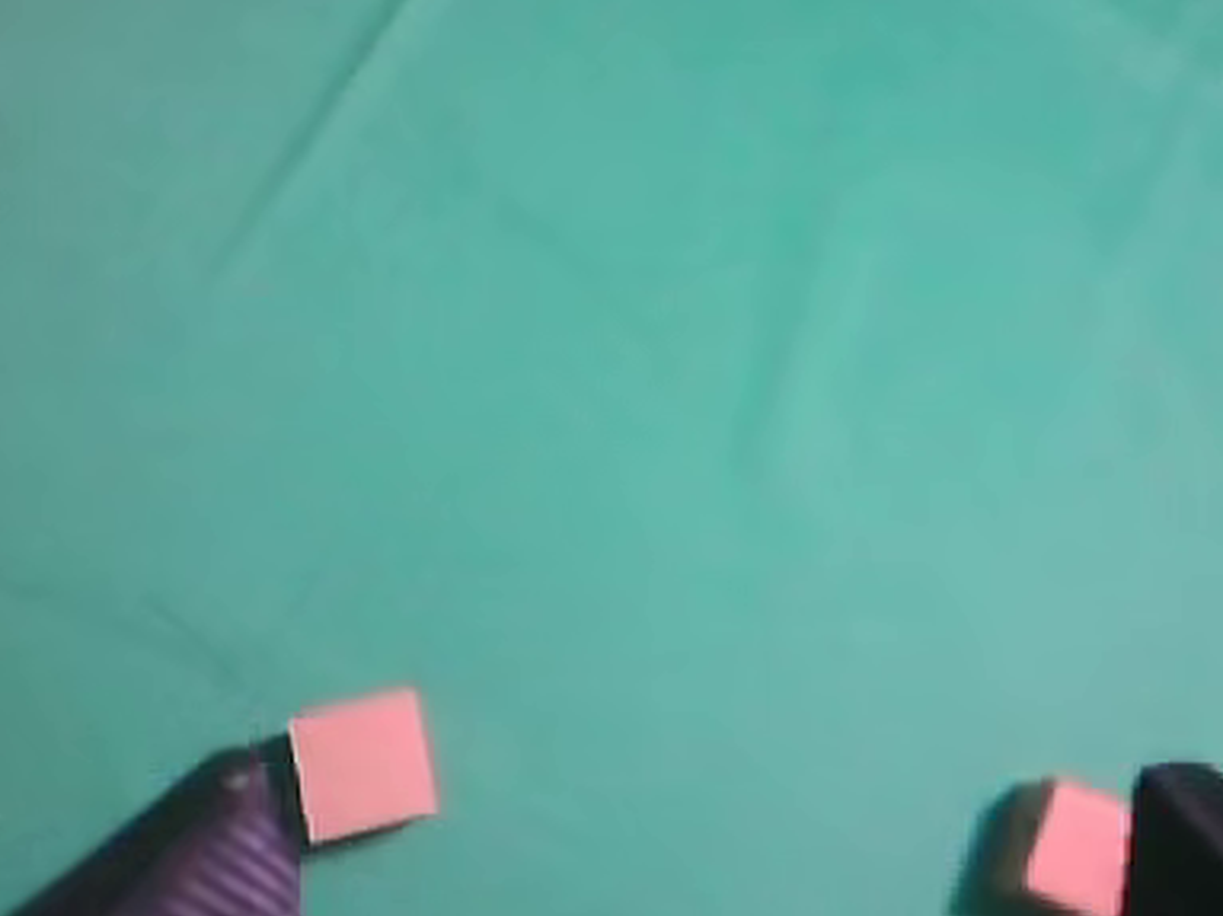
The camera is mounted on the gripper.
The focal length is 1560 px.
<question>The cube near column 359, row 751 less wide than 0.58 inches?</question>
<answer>no</answer>
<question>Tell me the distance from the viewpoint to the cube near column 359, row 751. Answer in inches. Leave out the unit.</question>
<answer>14.8</answer>
